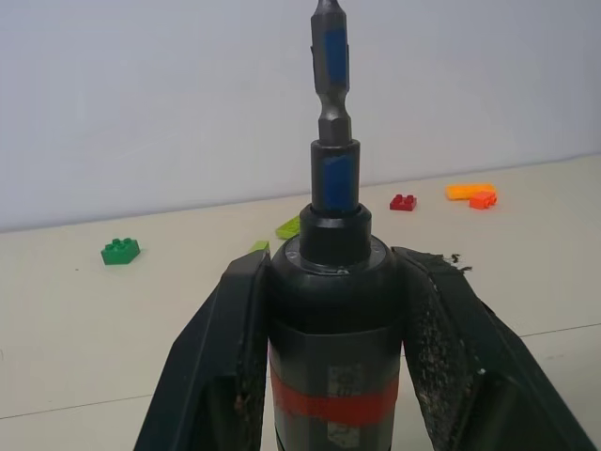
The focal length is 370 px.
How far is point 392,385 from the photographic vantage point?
89 mm

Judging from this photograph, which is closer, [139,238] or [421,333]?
[421,333]

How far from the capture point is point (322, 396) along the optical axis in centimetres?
8.3

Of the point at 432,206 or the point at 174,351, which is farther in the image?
the point at 432,206

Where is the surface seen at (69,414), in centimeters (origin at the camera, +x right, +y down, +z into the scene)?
(-17.1, 13.9, 27.0)

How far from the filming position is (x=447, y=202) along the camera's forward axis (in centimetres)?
56.0

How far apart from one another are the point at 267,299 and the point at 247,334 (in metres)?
0.021

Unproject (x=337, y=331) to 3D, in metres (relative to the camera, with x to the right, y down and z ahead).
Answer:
(0.008, 0.022, 0.077)

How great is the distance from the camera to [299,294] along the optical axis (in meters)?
0.078

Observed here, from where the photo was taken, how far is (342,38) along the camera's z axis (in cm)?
7.5

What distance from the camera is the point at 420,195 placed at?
1.947ft

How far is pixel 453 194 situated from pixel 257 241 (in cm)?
30.0

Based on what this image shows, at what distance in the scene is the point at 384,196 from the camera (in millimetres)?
601

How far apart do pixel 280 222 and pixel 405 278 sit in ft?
1.544

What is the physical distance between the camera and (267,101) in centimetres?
60.2

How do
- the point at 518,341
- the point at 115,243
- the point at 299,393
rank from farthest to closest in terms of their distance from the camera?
the point at 115,243
the point at 299,393
the point at 518,341

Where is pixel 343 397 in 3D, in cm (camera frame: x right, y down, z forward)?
(0.9, 3.8, 8.2)

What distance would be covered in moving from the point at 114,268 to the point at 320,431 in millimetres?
458

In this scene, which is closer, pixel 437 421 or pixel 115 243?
pixel 437 421

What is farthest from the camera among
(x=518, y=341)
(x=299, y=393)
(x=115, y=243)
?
(x=115, y=243)

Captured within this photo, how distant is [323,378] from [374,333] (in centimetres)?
1.6

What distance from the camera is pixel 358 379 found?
81 mm

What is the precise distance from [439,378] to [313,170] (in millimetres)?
48
